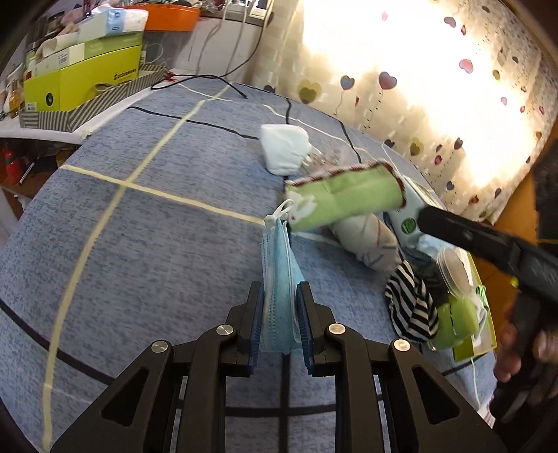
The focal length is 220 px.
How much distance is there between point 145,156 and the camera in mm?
193

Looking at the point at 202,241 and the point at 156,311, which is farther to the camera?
the point at 202,241

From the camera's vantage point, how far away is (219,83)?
421 mm

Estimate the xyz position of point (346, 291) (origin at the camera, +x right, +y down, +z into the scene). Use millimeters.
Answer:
(64, 54, 186)

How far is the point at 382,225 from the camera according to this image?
0.198 metres

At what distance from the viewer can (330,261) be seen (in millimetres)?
201

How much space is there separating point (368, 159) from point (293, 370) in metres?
0.448

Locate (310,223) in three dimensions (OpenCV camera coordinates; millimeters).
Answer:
(30, -9, 193)

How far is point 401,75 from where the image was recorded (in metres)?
0.462

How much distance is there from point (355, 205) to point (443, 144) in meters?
0.765

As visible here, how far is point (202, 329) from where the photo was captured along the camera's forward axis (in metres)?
0.124

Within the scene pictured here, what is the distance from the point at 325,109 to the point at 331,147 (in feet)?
0.815

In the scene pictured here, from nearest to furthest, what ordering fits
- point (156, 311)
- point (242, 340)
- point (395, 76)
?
1. point (242, 340)
2. point (156, 311)
3. point (395, 76)

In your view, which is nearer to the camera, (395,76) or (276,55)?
(276,55)

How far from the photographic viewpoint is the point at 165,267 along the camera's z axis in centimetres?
13.9

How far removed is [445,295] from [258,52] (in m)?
0.650

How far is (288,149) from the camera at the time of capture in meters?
0.234

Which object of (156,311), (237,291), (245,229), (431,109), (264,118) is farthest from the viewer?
(431,109)

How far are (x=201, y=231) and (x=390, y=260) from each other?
179 mm

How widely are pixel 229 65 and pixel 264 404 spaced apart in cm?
76.0

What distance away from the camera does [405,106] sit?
0.527m

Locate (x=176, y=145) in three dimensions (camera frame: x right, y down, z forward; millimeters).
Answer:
(-122, -107, 222)
